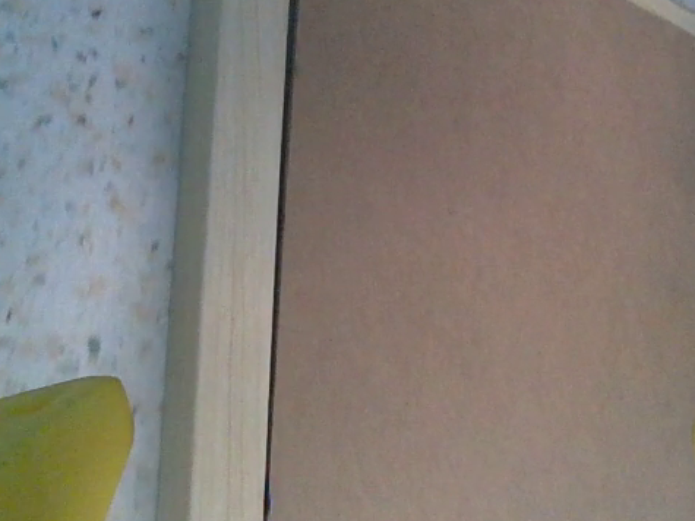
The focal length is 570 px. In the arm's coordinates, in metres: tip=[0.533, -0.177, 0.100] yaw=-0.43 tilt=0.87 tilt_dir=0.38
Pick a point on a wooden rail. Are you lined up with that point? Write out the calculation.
Wooden rail: pixel (228, 218)
Going straight down, the gripper lands at: (238, 358)
Gap right in the image ≈ -0.004 m
Gap up in the image ≈ 0.037 m
Image right, in the arm's axes = (cos(yaw), sin(yaw)) = (cos(-0.43), sin(-0.43)) = (0.909, -0.417)
Image up, in the arm's axes = (-sin(yaw), cos(yaw)) = (0.417, 0.909)
Move = gap right × image right + gap up × image up = -0.004 × (0.909, -0.417) + 0.037 × (0.417, 0.909) = (0.012, 0.035) m
New position = tip + move = (0.533, -0.177) + (0.012, 0.035) = (0.545, -0.142) m
Distance to move = √(0.012² + 0.035²) = 0.037 m
Lined up (within 0.02 m)? 0.037 ≥ 0.02, so no
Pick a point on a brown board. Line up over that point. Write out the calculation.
Brown board: pixel (520, 262)
Going straight down, the gripper lands at: (238, 358)
Gap right in the image ≈ 0.110 m
Gap up in the image ≈ 0.026 m
Image right, in the arm's axes = (cos(yaw), sin(yaw)) = (cos(-0.43), sin(-0.43)) = (0.909, -0.417)
Image up, in the arm's axes = (-sin(yaw), cos(yaw)) = (0.417, 0.909)
Move = gap right × image right + gap up × image up = 0.110 × (0.909, -0.417) + 0.026 × (0.417, 0.909) = (0.111, -0.022) m
New position = tip + move = (0.533, -0.177) + (0.111, -0.022) = (0.644, -0.199) m
Distance to move = √(0.111² + (-0.022)²) = 0.113 m
Lined up already (within 0.02 m)? 0.113 ≥ 0.02, so no
